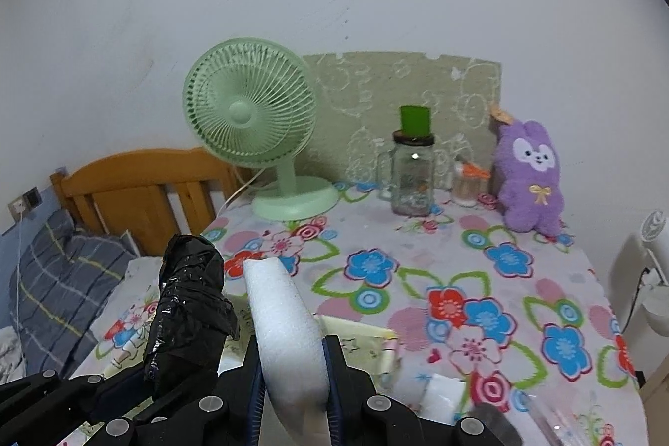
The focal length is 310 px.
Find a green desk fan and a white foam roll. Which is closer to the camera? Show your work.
Green desk fan: at (249, 92), depth ≈ 37.7 cm
White foam roll: at (288, 332), depth ≈ 10.4 cm
Comparison: 10.4 < 37.7
Closer: white foam roll
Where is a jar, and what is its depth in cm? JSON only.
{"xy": [409, 164], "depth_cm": 44.5}
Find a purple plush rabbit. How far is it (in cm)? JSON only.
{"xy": [524, 157], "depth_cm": 39.2}
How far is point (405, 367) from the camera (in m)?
0.280
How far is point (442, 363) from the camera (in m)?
0.273
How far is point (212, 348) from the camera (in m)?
0.148
